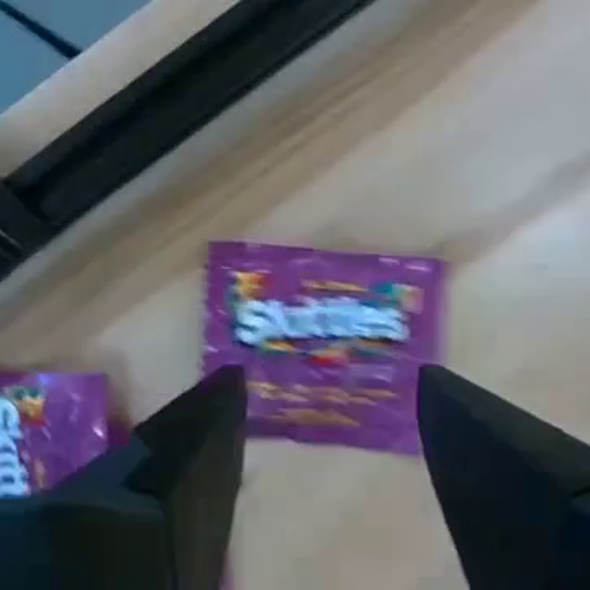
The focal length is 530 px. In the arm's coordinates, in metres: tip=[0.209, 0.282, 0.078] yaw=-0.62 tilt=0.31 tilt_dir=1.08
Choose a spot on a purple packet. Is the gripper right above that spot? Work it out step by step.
Purple packet: at (322, 317)
Going straight down, the gripper lands at: (329, 344)
Error right in the image ≈ -0.003 m
Error up in the image ≈ 0.010 m
Image right, in the arm's axes = (cos(yaw), sin(yaw)) = (cos(-0.62), sin(-0.62)) = (0.814, -0.581)
Image up, in the arm's axes = (-sin(yaw), cos(yaw)) = (0.581, 0.814)
Move = error right * image right + error up * image up = -0.003 * (0.814, -0.581) + 0.010 * (0.581, 0.814) = (0.003, 0.010) m
New position = tip + move = (0.209, 0.282) + (0.003, 0.010) = (0.212, 0.292) m
Length of the move = sqrt(0.003^2 + 0.010^2) = 0.010 m
Lined up (within 0.02 m)? 0.010 < 0.02, so yes
